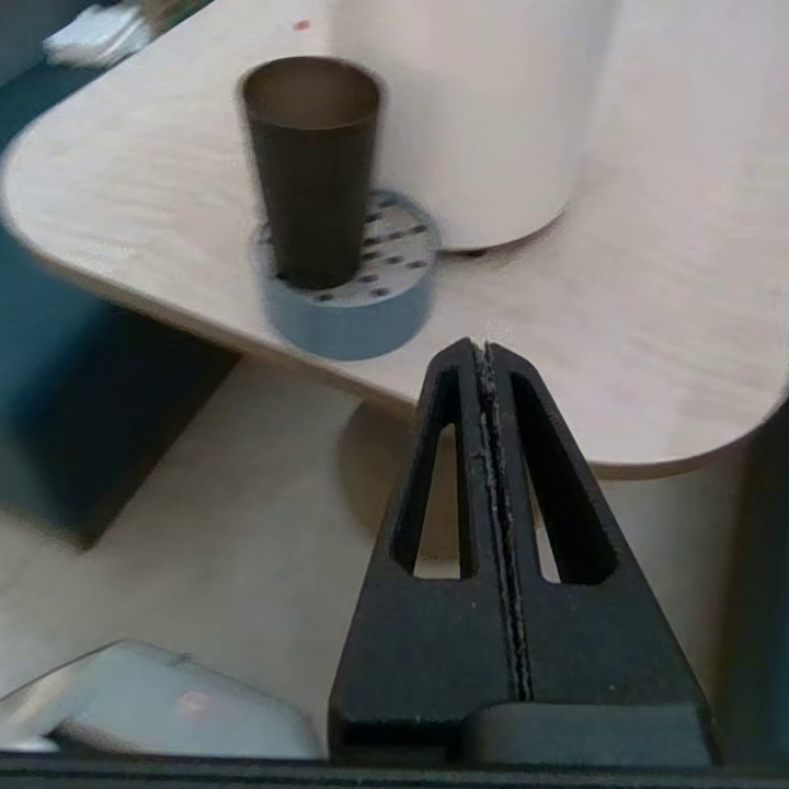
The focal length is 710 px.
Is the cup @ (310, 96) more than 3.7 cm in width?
Yes
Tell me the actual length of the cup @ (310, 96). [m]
0.127
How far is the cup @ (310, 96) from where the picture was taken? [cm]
39.0
